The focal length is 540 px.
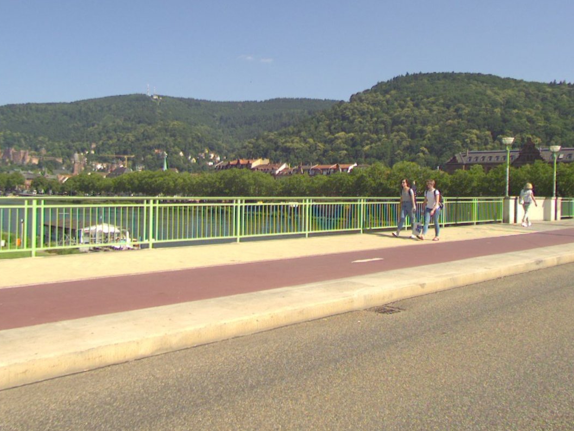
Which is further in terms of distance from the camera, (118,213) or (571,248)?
(571,248)

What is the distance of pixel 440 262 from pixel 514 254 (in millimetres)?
2683

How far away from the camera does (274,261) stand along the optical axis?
382 inches

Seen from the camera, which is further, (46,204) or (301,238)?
(301,238)

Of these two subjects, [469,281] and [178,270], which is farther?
[469,281]

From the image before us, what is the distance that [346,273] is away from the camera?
28.7 feet

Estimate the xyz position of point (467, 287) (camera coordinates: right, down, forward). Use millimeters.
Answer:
(2869, 1100, 9121)

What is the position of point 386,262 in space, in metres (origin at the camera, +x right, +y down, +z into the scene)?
(1.79, 0.83, 10.22)

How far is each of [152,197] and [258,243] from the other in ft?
9.40

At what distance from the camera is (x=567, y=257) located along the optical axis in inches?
510

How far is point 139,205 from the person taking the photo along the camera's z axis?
10766mm

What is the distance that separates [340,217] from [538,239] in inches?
219

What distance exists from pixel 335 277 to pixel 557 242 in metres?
9.52

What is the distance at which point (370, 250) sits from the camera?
39.5ft

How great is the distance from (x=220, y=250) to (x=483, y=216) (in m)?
14.1

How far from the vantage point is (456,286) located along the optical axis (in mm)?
9205

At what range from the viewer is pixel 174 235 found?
11481 millimetres

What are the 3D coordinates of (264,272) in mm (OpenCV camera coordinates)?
(-381, 853, 8579)

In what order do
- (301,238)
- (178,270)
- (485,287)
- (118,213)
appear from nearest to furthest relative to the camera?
(178,270), (485,287), (118,213), (301,238)

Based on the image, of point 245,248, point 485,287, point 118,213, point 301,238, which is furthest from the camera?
point 301,238

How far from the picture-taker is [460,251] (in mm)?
12467

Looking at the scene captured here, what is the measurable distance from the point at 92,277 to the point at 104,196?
2.95 metres

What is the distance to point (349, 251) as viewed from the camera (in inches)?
455
